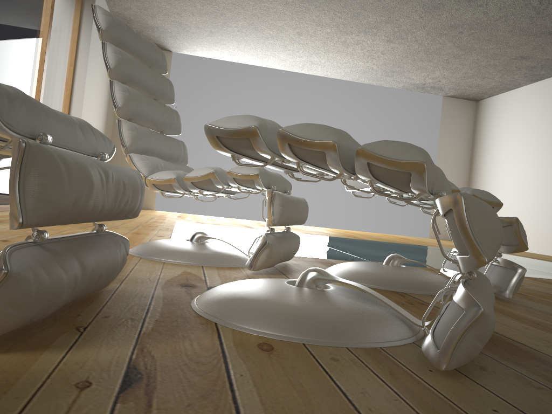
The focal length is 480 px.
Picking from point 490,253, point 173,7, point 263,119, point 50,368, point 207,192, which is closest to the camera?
point 50,368

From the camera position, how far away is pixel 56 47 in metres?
4.44

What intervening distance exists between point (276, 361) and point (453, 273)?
4.86 feet

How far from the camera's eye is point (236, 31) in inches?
243

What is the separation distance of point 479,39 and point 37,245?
5836mm

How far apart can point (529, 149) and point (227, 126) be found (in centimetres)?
705

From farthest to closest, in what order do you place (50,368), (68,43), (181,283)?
1. (68,43)
2. (181,283)
3. (50,368)

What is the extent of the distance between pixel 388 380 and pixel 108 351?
43 centimetres

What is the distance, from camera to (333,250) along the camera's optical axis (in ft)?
10.3

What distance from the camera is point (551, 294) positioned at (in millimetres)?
2063

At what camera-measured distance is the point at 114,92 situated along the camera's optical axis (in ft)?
6.05

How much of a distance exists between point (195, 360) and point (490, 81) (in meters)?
7.45

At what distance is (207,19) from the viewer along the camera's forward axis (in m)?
5.88

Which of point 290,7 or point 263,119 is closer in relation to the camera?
point 263,119

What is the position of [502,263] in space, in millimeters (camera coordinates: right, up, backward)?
(826, -259, -1741)

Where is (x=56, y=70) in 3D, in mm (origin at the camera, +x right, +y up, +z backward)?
(-2080, 1156, -4535)

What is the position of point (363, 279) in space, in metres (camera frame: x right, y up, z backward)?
(0.31, -0.31, -1.72)

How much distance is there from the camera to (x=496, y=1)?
15.1 feet

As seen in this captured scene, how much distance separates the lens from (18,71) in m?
3.56

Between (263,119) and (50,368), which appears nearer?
(50,368)

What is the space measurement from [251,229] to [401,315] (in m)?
3.67

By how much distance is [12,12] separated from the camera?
10.9 ft

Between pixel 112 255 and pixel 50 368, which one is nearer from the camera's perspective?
pixel 50 368
